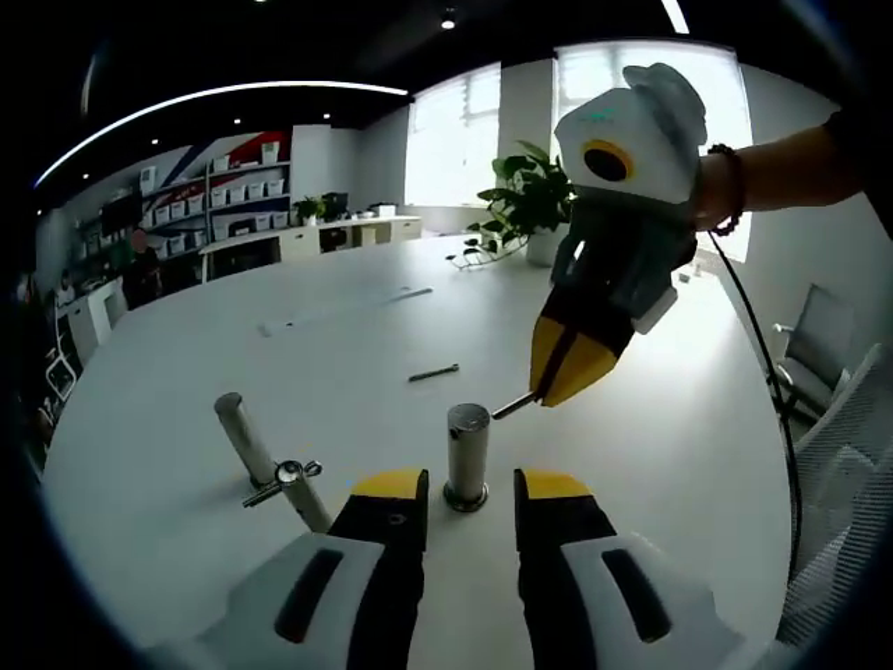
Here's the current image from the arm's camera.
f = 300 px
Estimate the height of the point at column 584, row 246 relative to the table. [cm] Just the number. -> 13.8
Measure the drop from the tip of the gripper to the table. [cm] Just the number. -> 5.2
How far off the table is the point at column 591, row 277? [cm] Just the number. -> 12.1
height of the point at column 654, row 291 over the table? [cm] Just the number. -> 12.5
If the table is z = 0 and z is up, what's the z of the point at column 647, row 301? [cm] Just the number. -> 11.9
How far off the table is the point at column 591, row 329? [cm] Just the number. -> 9.8
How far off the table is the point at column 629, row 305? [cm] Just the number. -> 11.5
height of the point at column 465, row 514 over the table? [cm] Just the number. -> 0.0
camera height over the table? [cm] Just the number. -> 15.5
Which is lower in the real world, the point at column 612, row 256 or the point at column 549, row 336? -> point at column 549, row 336
